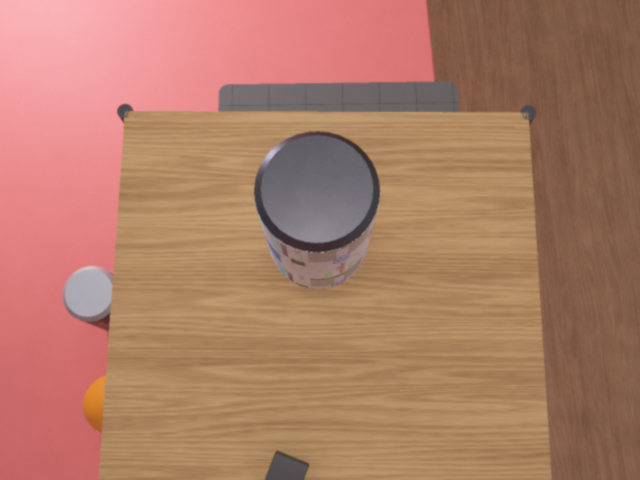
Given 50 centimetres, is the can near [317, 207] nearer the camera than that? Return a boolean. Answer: True
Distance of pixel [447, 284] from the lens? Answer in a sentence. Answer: It's roughly 49.5 centimetres from the lens.
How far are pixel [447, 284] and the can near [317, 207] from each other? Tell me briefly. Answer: 15.0 centimetres
